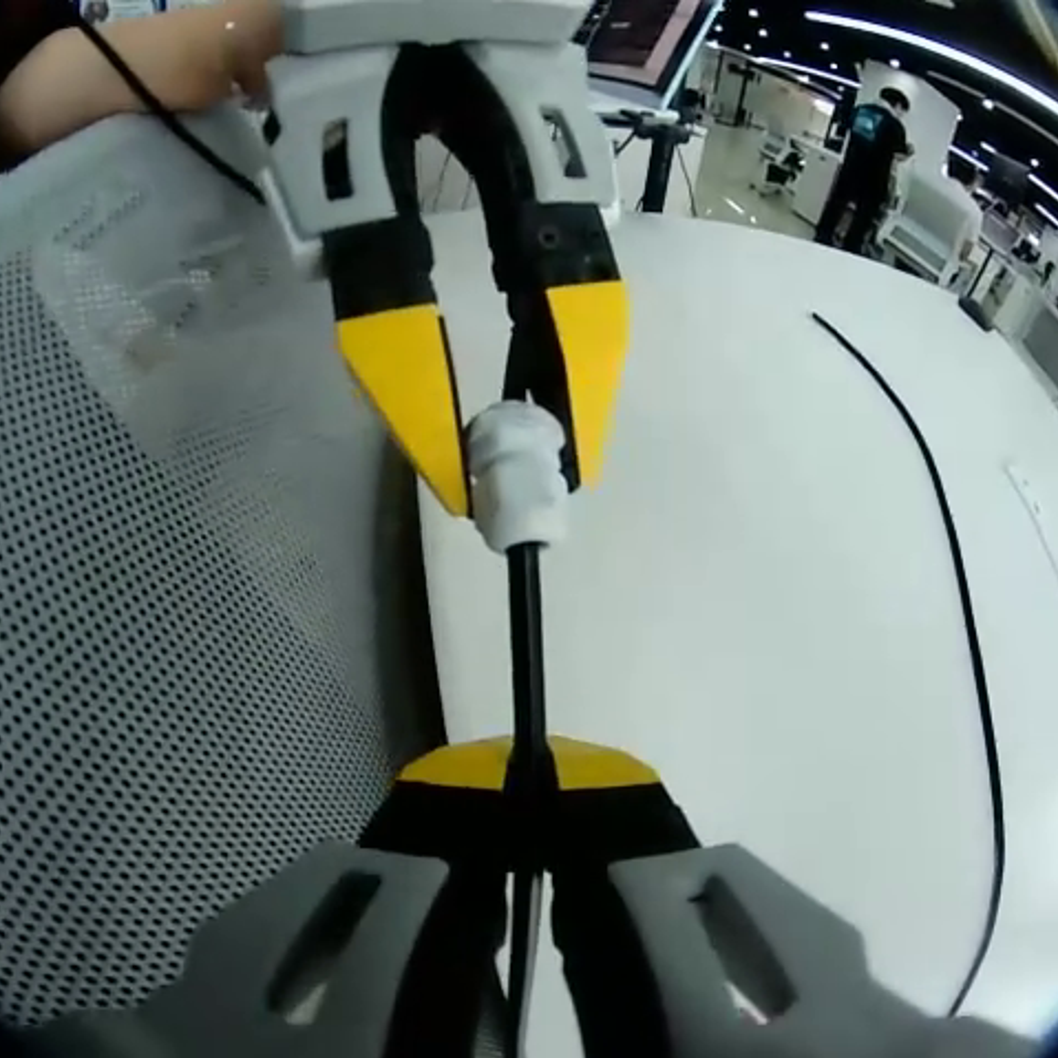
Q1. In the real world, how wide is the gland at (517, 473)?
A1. about 2.2 cm

